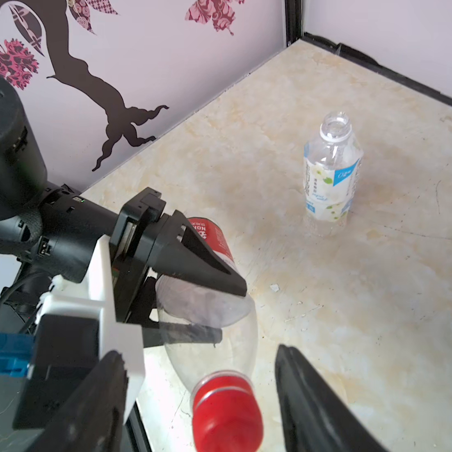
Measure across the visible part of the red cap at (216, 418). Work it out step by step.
Physical size ≈ 3.0 cm
Edges: (192, 418), (261, 418)
Size in pixels = 261 − 192 = 69 px
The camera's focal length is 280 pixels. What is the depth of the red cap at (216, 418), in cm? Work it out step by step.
Distance = focal length × physical size / size in pixels = 280 × 3.0 / 69 = 12.2 cm
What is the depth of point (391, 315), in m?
0.37
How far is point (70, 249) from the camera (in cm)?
18.9
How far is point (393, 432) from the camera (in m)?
0.31
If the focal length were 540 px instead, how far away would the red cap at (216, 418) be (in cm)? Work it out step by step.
Distance = focal length × physical size / size in pixels = 540 × 3.0 / 69 = 23.5 cm
